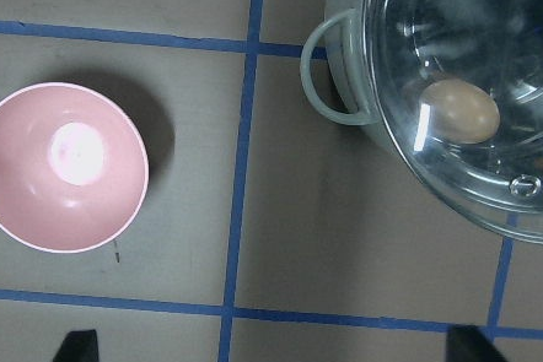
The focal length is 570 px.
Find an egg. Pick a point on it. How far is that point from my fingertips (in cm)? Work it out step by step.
Where the fingertips would meet: at (267, 340), depth: about 16.0 cm
Egg: at (460, 109), depth: about 40.0 cm
Ahead = object depth - fingertip depth = 40.0 - 16.0 = 24.0 cm
Right of the fingertips: about 15.3 cm
Down from the fingertips: about -7.6 cm
Total distance = sqrt(ahead^2 + right^2 + down^2) = sqrt(24.0^2 + 15.3^2 + (-7.6)^2) = 29.5 cm
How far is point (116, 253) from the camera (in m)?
0.502
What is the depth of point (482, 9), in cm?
40.1
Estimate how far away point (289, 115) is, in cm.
47.7
